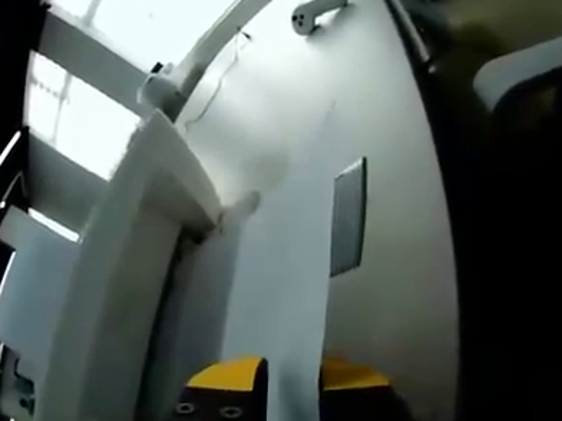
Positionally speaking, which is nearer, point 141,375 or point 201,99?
point 141,375

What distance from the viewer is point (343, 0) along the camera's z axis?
1.535ft

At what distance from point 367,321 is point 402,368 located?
0.038 metres

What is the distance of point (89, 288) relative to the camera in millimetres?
195

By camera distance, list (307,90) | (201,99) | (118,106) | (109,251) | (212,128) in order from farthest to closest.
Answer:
(118,106)
(201,99)
(212,128)
(307,90)
(109,251)

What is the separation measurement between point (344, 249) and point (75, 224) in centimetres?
682.4

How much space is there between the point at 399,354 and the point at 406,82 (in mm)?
224

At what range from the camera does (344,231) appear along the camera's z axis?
140mm

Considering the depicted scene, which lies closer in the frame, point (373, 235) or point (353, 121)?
point (373, 235)

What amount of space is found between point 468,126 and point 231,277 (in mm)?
250

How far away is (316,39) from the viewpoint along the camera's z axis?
48.4 centimetres

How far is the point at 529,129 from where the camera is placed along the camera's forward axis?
0.232m

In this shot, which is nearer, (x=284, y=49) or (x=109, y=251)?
(x=109, y=251)

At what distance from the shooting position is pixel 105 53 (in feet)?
7.758

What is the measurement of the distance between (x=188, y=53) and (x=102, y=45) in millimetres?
969

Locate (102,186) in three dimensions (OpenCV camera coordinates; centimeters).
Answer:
(-283.1, -39.3, 421.1)

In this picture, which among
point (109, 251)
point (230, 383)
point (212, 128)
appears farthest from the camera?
point (212, 128)

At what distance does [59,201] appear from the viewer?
4705 mm

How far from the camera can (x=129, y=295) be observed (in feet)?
0.895

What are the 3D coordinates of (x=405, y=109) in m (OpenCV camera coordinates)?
(0.102, -0.084, 0.226)

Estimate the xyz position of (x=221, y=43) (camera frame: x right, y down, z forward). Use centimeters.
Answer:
(-50.7, -143.1, 228.0)

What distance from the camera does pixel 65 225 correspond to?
5469 mm

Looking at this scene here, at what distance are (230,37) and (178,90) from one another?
2.061ft
